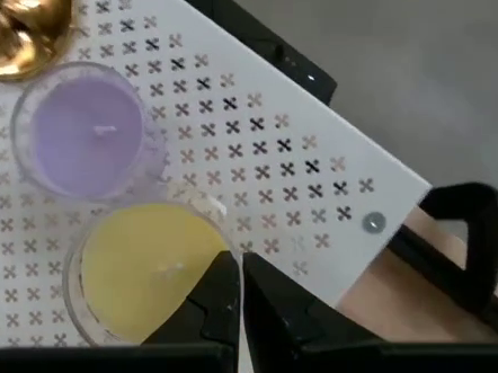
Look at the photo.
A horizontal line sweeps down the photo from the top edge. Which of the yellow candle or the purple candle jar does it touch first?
the purple candle jar

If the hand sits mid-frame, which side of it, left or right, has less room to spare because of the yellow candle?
left

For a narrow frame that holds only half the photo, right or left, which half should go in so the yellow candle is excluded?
right

